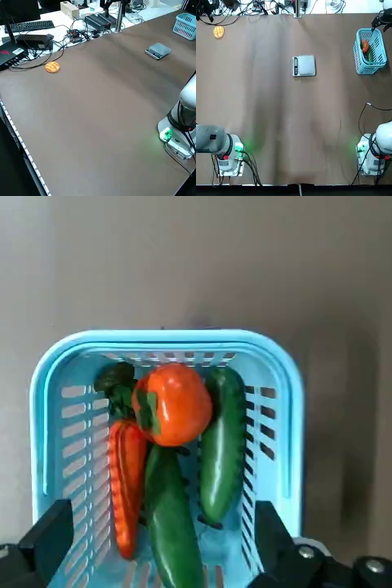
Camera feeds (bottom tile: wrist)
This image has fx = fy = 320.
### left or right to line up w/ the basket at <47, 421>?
left

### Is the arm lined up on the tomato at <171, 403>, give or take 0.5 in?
no

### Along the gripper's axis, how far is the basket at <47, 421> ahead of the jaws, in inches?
3.3 in

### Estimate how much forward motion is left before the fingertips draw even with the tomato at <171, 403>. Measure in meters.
0.146 m

